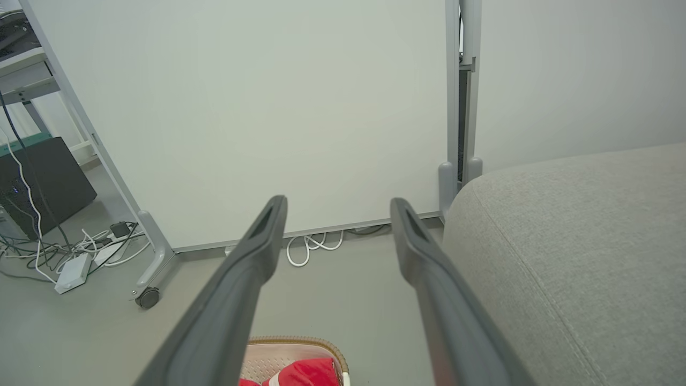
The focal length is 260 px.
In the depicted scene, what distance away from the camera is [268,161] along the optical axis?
2.433ft

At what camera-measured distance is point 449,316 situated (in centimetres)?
6.2

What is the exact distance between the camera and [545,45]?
57.9 cm

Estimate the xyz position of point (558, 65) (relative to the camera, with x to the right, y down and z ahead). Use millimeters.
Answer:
(519, -300, 598)

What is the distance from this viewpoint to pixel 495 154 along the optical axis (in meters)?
0.717

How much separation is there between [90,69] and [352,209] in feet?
2.583

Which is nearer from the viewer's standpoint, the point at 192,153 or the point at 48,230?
the point at 192,153

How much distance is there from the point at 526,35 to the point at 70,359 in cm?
142.9

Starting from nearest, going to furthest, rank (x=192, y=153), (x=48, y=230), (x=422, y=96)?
(x=422, y=96) < (x=192, y=153) < (x=48, y=230)

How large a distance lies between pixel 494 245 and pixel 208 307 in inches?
13.77

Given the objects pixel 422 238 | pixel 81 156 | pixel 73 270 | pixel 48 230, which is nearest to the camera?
pixel 422 238

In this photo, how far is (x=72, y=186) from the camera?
166.3cm

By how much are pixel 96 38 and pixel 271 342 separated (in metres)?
0.805

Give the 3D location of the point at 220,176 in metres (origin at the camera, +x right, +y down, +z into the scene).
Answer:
(-0.356, -0.044, 0.769)

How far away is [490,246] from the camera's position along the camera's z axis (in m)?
0.332

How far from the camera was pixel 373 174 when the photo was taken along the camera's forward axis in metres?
0.753

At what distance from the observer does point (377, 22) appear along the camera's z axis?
57.7 cm

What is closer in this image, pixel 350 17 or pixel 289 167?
pixel 350 17

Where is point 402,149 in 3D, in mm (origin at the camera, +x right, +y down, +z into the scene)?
(169, -115, 716)

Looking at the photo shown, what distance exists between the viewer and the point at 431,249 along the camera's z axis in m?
0.079

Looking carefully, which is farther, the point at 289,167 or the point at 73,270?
the point at 73,270

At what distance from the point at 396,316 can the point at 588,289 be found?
1.500ft

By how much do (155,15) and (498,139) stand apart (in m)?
0.897
